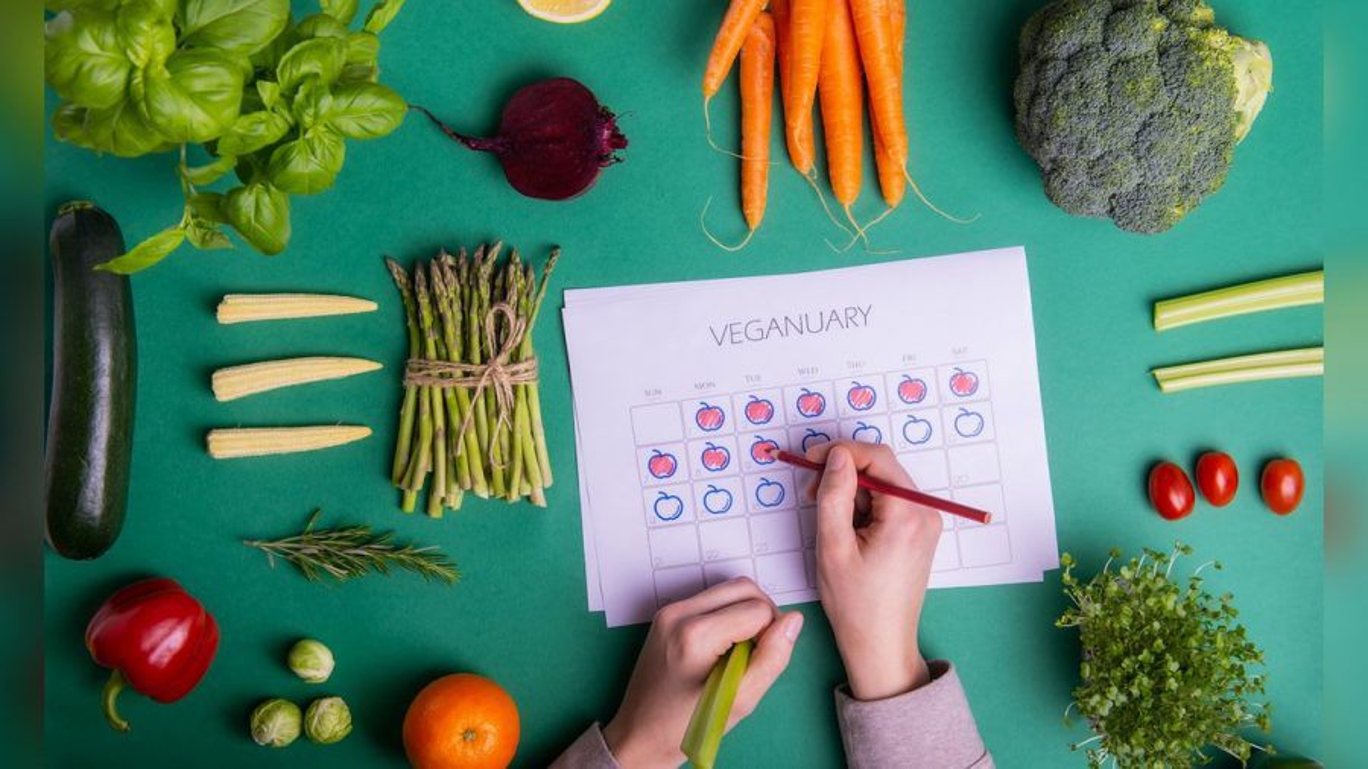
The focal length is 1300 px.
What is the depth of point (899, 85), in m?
0.825
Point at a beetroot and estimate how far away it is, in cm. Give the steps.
Pixel: (551, 139)
Opposite edges: (414, 108), (625, 140)
Size in pixels = √((625 − 414)² + (140 − 108)²) = 213 px
Physical size ≈ 13.3 cm
Depth = focal length × physical size / size in pixels = 1300 × 13.3 / 213 = 81.2 cm
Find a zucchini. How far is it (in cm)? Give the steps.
Pixel: (90, 385)
Opposite edges: (87, 558), (90, 205)
Size in pixels = √((90 − 87)² + (558 − 205)²) = 353 px
Physical size ≈ 21.5 cm
Depth = focal length × physical size / size in pixels = 1300 × 21.5 / 353 = 79.2 cm
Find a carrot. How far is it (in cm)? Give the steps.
Pixel: (756, 116)
Opposite edges: (748, 236), (762, 12)
Size in pixels = √((762 − 748)² + (236 − 12)²) = 224 px
Physical size ≈ 14.3 cm
Depth = focal length × physical size / size in pixels = 1300 × 14.3 / 224 = 83.0 cm
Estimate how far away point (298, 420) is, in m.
0.843
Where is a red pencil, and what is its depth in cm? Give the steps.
Pixel: (893, 490)
Opposite edges: (769, 453), (991, 518)
Size in pixels = √((991 − 769)² + (518 − 453)²) = 231 px
Physical size ≈ 14.0 cm
Depth = focal length × physical size / size in pixels = 1300 × 14.0 / 231 = 78.8 cm
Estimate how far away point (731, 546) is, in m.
0.853
